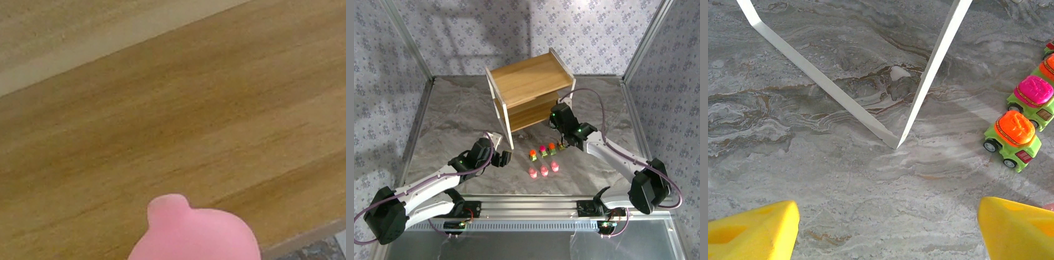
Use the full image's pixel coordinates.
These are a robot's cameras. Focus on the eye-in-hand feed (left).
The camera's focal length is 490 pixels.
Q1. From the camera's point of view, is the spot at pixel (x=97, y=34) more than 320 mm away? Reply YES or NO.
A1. NO.

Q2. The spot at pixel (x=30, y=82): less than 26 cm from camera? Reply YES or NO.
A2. YES.

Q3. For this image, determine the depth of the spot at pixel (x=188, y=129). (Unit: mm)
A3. Somewhere near 140 mm.

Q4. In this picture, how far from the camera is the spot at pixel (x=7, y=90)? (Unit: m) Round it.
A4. 0.16 m.

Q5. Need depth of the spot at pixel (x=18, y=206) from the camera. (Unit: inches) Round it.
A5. I'd say 6 in.

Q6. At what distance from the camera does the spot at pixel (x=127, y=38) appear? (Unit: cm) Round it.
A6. Around 16 cm.

